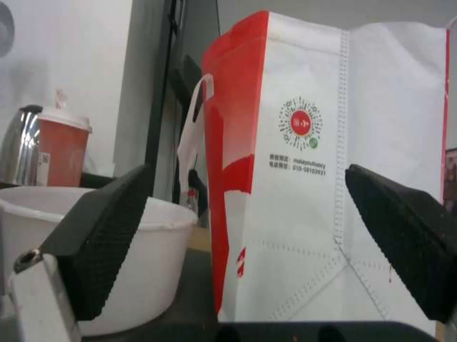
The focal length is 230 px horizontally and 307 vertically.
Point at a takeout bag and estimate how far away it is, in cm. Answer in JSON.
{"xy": [304, 157], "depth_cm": 27.8}
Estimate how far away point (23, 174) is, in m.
0.714
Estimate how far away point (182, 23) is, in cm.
79.0
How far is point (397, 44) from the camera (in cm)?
27.3
